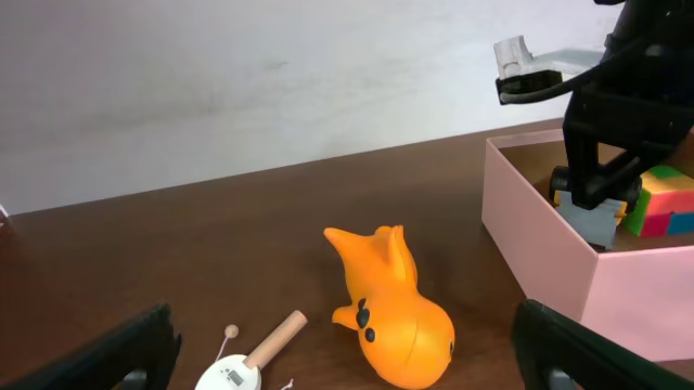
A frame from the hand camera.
To set a cup down as far from the coloured puzzle cube at (x=662, y=217) as possible, which side of the image should it go on, left or right?
Answer:
left
Would you agree or disagree that, from the camera's view, the coloured puzzle cube at (x=662, y=217) is not on the gripper's left?
Answer:
agree
If the robot collected items in top-down order as shown in the photo, which of the coloured puzzle cube at (x=662, y=217) or the orange toy at (x=401, y=323) would be collected later?
Answer:
the orange toy
